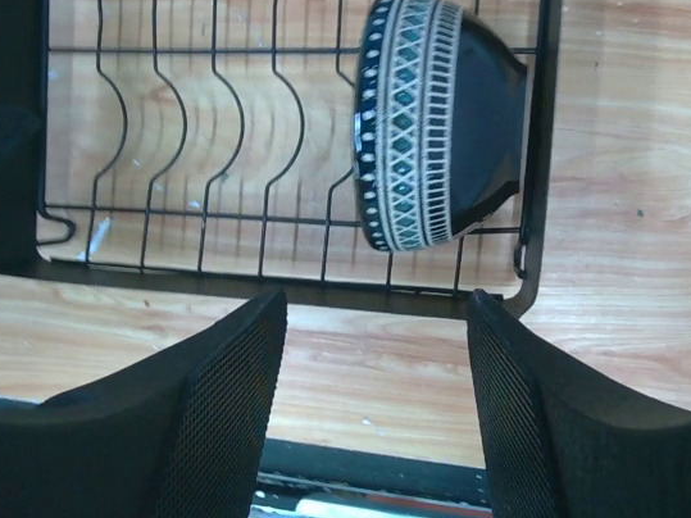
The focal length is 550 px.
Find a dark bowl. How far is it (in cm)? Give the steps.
Position in the image: (440, 76)
Endpoints: (431, 246), (447, 1)
Span in the image = sqrt((447 - 431)**2 + (246 - 1)**2) = 246 px
Physical span ~ 9.5 cm
Depth = focal length * physical span / span in the image = 550 * 9.5 / 246 = 21.2 cm
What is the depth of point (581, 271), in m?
0.30
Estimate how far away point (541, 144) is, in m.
0.29
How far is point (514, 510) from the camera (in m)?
0.09
